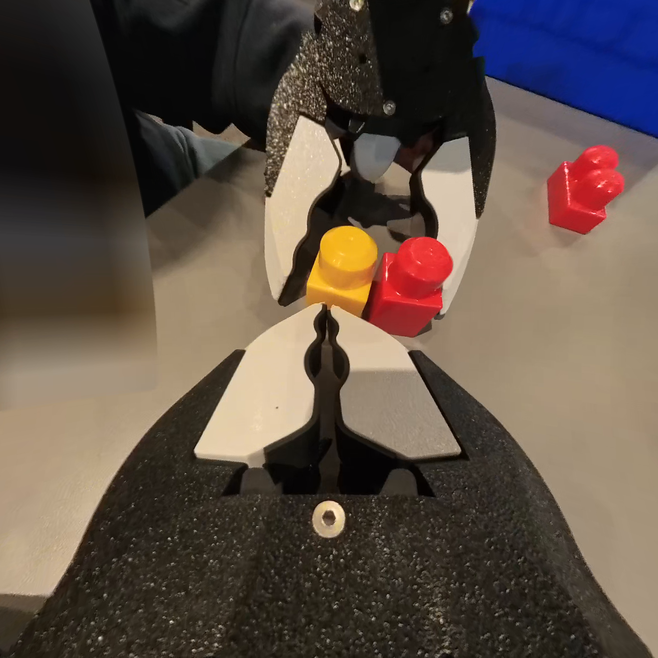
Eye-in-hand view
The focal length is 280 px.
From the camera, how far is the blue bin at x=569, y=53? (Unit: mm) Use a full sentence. The blue bin at x=569, y=53 appears at a camera distance of 298 millimeters.
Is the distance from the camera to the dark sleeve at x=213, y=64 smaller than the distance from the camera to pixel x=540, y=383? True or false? false
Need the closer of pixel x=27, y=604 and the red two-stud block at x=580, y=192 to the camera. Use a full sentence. Between the red two-stud block at x=580, y=192 and pixel x=27, y=604, the nearer to the camera turns out to be pixel x=27, y=604.
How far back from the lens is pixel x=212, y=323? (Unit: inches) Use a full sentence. Relative to the camera, pixel x=212, y=323 sits at a depth of 6.5 inches.
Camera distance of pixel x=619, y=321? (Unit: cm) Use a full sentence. In this image, the depth of pixel x=619, y=321 is roughly 19.8 centimeters.
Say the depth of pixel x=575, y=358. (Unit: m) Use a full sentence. Along the camera's viewing axis, pixel x=575, y=358 is 0.181 meters out.
